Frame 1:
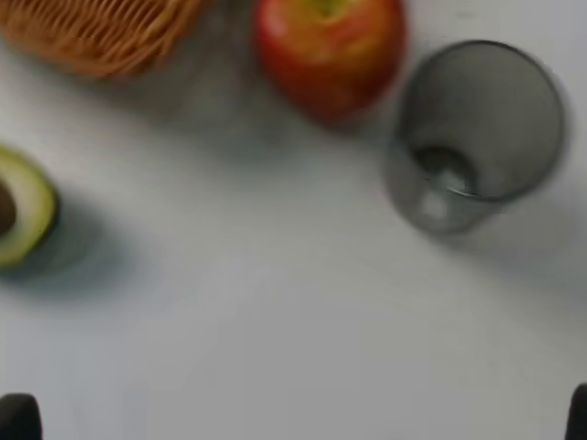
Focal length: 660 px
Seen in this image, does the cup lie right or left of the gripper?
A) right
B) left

A

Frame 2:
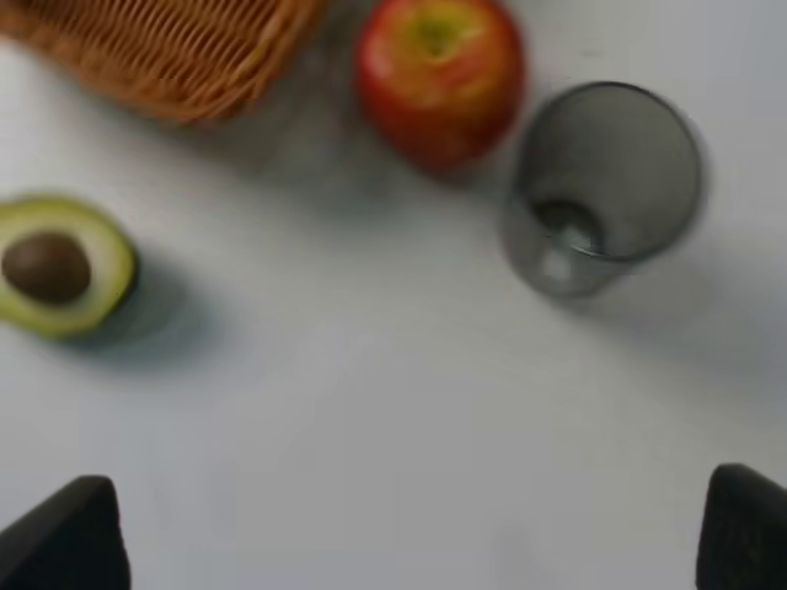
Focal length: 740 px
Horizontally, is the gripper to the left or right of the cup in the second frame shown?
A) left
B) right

A

